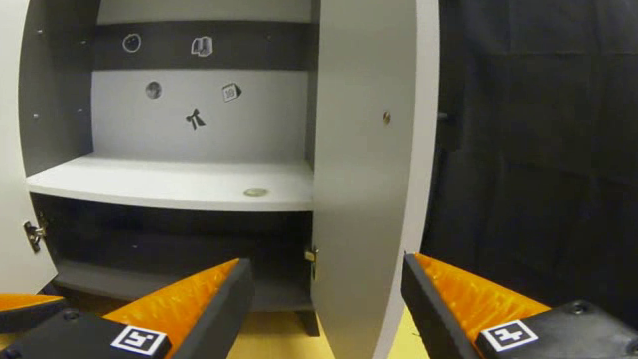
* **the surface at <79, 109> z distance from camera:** 50.2 centimeters
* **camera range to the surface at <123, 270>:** 54.6 centimeters
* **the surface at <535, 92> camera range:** 78.7 centimeters
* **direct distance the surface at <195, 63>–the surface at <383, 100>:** 50.2 centimeters
